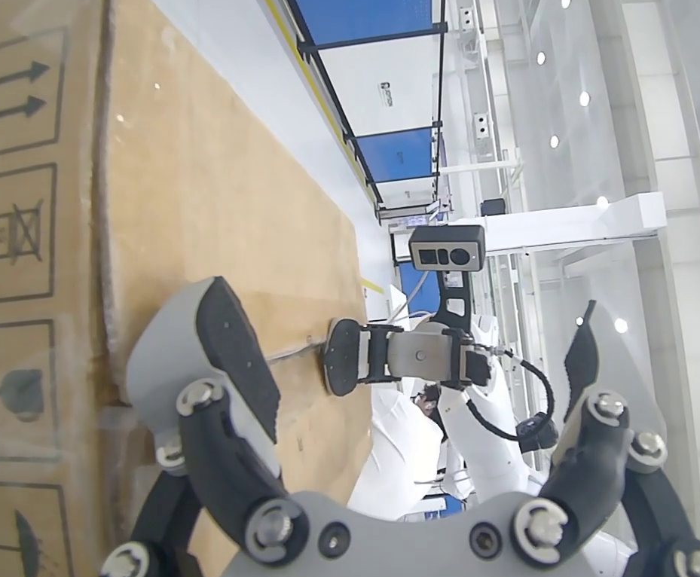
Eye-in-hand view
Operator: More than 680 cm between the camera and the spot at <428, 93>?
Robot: no
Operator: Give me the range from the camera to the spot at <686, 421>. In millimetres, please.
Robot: 4359
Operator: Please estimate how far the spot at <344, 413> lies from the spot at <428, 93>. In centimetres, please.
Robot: 348.9
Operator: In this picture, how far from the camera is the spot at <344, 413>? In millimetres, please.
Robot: 314
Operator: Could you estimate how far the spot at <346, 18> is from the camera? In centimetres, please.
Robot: 247.4
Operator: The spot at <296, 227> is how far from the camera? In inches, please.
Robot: 9.1
